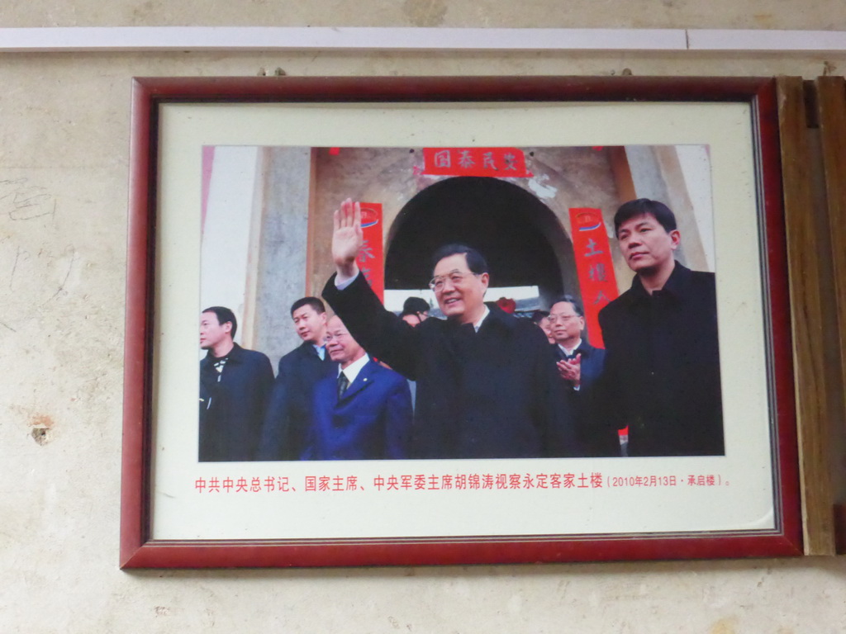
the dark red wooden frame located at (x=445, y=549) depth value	39.4 in
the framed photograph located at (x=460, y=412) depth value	40.3 in
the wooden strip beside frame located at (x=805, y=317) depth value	40.6 in
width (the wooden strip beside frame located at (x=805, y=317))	1.3 in
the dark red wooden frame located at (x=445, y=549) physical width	26.7 in
